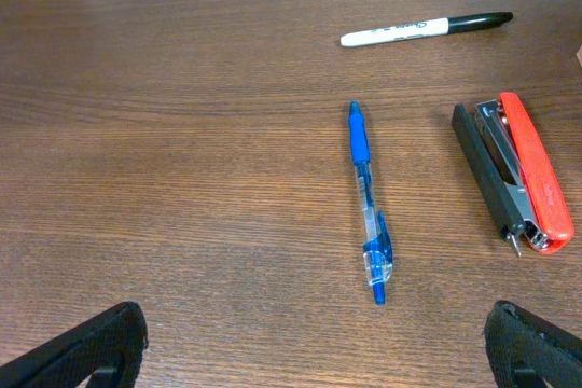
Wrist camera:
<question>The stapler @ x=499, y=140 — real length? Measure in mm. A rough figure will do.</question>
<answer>The longest visible dimension of the stapler @ x=499, y=140 is 101 mm.</answer>
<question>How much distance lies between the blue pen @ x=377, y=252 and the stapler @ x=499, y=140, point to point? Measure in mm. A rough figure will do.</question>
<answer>The 3D distance between the blue pen @ x=377, y=252 and the stapler @ x=499, y=140 comes to 100 mm.</answer>
